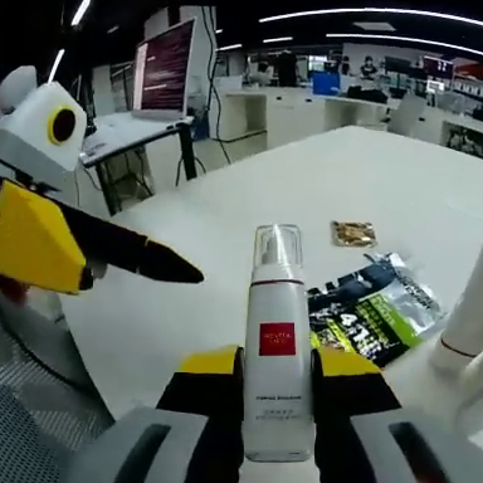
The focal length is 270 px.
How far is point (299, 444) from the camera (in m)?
0.076
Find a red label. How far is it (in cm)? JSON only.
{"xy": [277, 337], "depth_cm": 10.5}
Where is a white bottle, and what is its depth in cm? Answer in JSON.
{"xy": [277, 394], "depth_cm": 8.9}
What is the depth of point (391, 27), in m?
4.040
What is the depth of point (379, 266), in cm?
31.6
